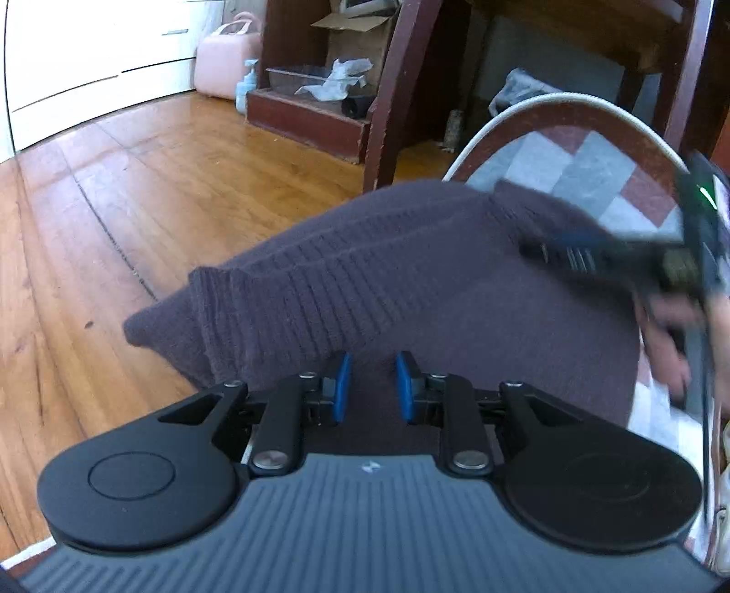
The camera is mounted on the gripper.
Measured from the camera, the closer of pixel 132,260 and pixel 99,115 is pixel 132,260.
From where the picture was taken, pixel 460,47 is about 58.8 cm away.
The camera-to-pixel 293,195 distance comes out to 50.6 cm.
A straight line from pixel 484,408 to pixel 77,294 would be 41.0 cm long.
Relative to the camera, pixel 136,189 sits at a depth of 45.2 cm.
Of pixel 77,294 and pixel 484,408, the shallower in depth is pixel 484,408.
